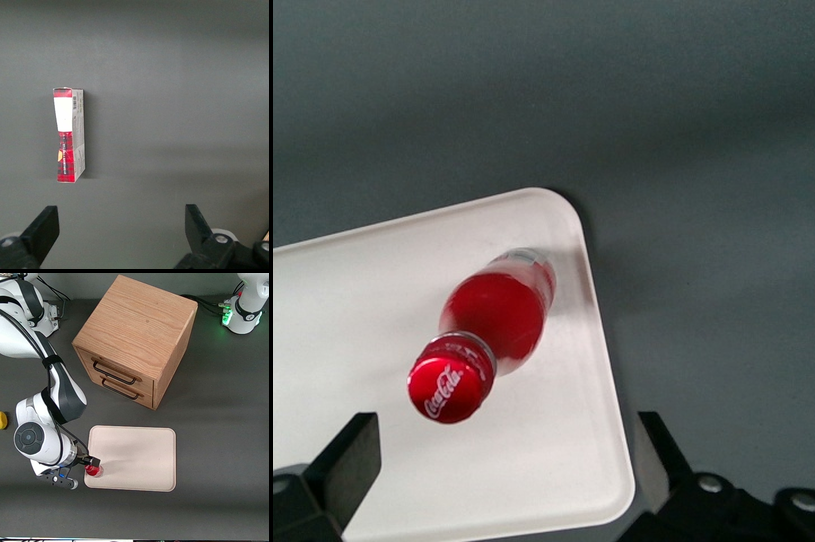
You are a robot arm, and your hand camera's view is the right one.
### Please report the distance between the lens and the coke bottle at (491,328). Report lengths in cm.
18.5

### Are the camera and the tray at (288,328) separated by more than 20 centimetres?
Yes

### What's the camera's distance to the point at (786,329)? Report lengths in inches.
12.3

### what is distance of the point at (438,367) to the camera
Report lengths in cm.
14.5

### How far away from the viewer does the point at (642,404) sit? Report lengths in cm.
32.8

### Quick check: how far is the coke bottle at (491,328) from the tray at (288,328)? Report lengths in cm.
23.5

